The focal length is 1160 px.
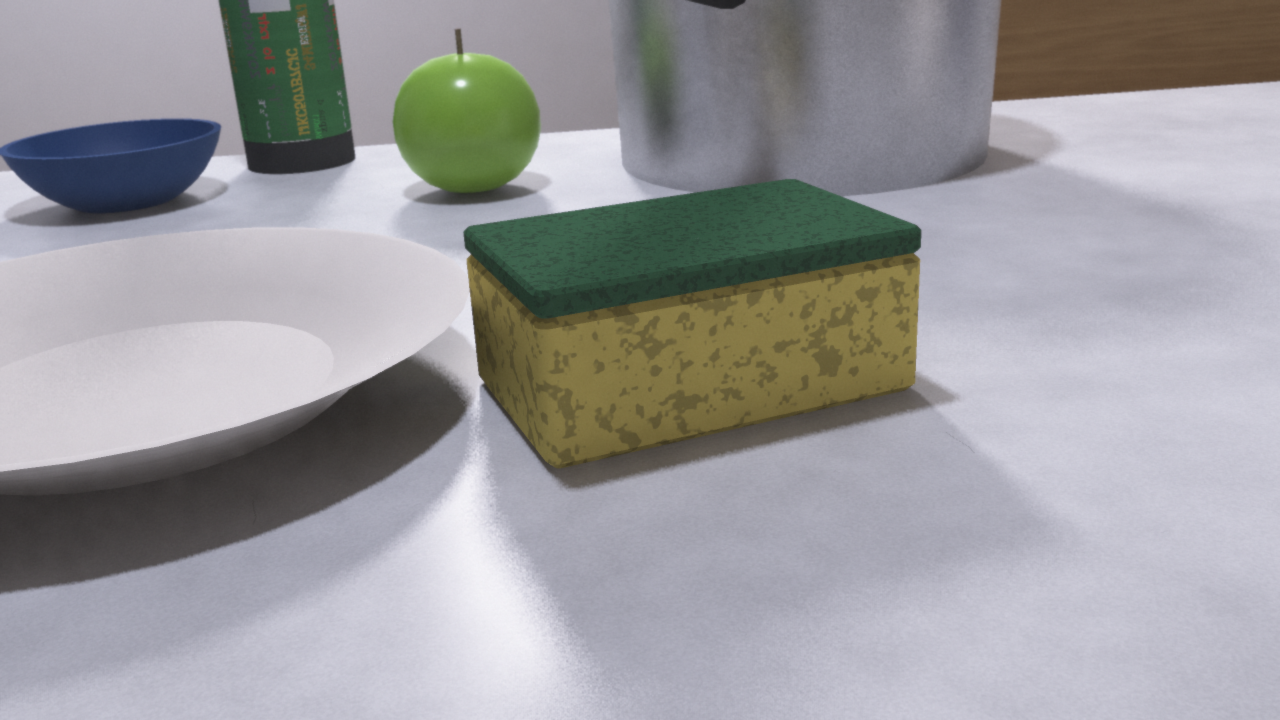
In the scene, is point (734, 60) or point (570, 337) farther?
point (734, 60)

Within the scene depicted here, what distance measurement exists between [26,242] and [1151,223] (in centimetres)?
42.0

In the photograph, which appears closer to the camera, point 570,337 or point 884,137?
point 570,337

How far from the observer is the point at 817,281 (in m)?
0.257

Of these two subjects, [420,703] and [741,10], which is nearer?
[420,703]

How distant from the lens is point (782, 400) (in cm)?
26.4

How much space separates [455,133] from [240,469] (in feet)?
0.770

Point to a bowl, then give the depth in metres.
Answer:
(115, 172), 0.469 metres

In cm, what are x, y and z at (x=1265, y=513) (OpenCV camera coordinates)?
(11.8, 2.9, 21.9)

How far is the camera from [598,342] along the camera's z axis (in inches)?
9.51

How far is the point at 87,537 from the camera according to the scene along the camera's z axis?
232 mm

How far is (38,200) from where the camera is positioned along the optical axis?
20.64 inches

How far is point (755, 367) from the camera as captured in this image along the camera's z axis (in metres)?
0.259

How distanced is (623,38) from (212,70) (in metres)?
2.879

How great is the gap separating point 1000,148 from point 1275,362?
261mm

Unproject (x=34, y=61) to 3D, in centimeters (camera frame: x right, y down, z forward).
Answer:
(-145.6, -71.8, 279.6)

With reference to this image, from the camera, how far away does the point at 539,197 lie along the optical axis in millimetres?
483

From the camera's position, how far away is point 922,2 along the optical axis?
438 millimetres
